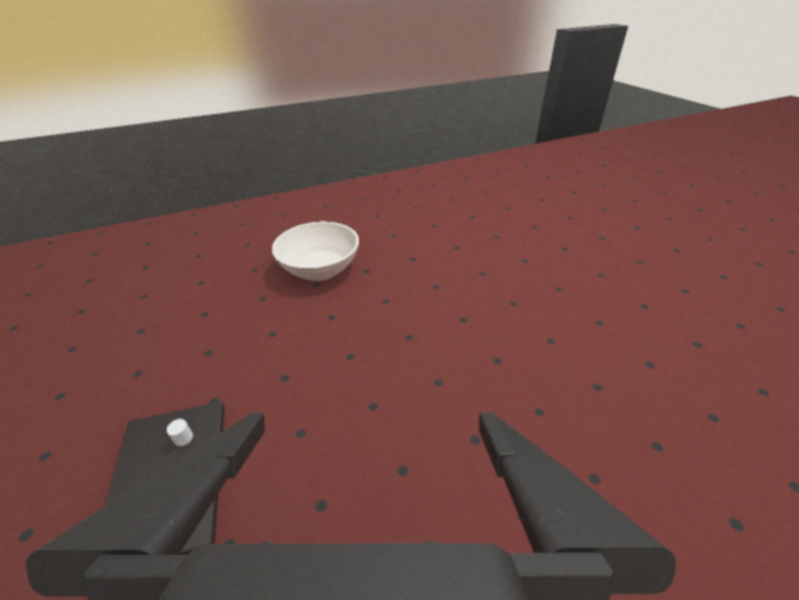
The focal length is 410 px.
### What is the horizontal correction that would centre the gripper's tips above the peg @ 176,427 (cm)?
15

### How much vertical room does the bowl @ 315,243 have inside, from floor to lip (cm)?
3

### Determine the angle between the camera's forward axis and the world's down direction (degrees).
50

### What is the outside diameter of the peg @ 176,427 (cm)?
1

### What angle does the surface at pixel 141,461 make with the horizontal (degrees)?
0

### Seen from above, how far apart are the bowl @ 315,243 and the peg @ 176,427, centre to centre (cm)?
22

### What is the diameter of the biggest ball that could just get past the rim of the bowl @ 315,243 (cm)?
8

